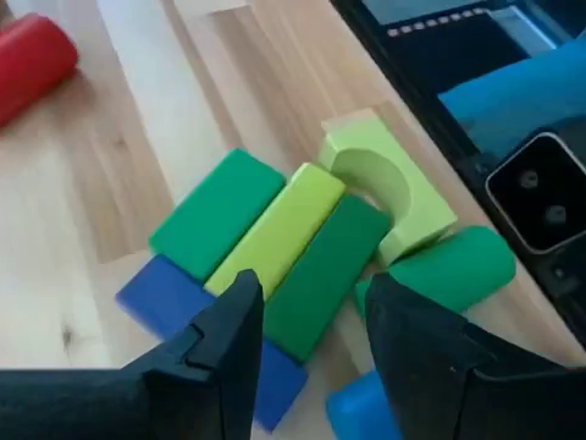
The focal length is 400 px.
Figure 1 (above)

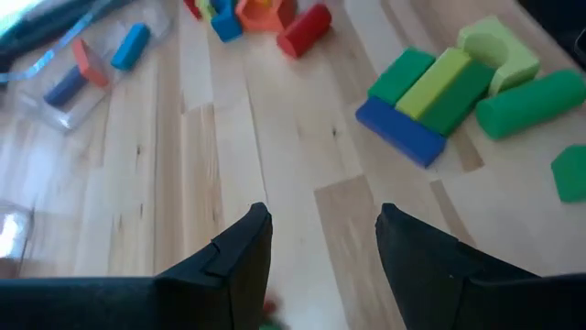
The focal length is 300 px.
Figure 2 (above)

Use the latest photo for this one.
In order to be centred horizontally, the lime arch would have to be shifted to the left.
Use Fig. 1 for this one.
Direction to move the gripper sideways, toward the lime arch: right.
